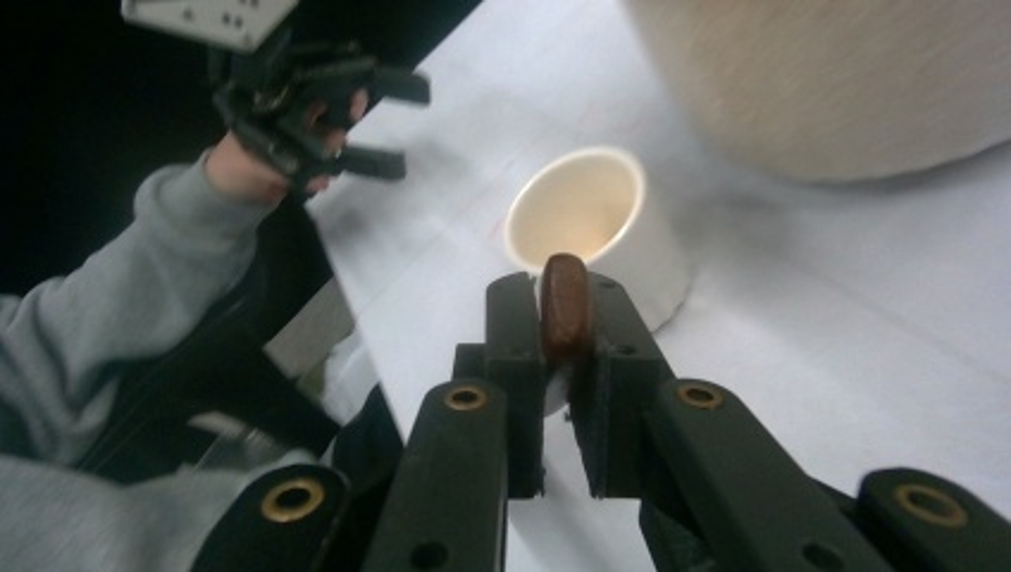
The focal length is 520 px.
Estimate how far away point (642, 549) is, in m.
0.195
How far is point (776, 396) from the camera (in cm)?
19.6
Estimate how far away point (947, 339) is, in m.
0.175
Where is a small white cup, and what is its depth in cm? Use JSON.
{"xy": [585, 210], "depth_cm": 24.8}
